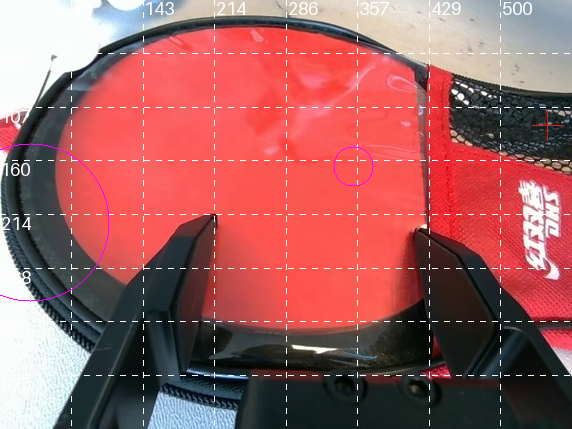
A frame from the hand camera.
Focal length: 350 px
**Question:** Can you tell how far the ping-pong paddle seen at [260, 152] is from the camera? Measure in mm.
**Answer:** roughly 147 millimeters

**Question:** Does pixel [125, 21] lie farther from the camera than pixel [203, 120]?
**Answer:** yes

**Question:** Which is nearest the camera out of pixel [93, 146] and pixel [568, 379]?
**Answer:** pixel [568, 379]

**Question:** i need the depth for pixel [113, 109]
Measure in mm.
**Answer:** roughly 147 millimeters

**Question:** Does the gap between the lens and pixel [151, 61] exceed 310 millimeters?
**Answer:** no

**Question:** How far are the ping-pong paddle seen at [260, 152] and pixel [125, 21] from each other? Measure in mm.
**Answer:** roughly 135 millimeters

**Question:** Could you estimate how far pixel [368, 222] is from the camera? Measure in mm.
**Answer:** roughly 136 millimeters

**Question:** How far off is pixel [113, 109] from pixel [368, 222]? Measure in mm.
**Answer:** roughly 115 millimeters

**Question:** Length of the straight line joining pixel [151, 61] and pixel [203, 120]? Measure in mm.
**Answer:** roughly 40 millimeters

